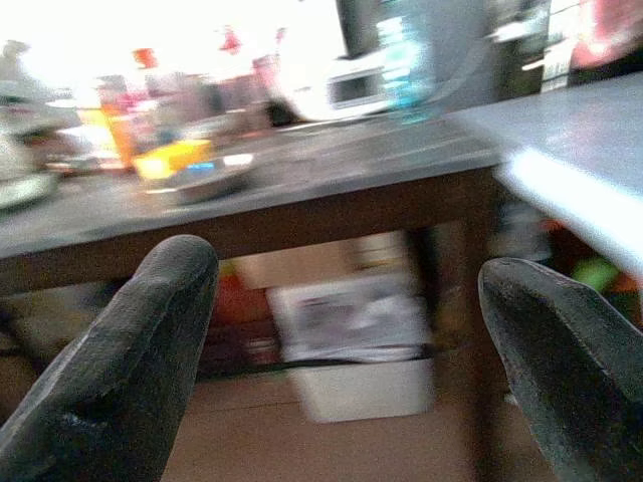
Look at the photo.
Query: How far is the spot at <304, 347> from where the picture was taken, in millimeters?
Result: The camera sees the spot at <304, 347> at a depth of 935mm.
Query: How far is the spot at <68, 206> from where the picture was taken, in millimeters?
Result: The camera sees the spot at <68, 206> at a depth of 773mm.
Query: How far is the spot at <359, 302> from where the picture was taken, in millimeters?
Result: The camera sees the spot at <359, 302> at a depth of 1042mm.
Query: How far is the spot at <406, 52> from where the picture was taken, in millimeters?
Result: The camera sees the spot at <406, 52> at a depth of 701mm.
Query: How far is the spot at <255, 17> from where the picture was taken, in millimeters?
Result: The camera sees the spot at <255, 17> at a depth of 1053mm.
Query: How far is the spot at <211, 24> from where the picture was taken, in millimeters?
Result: The camera sees the spot at <211, 24> at a depth of 1061mm.
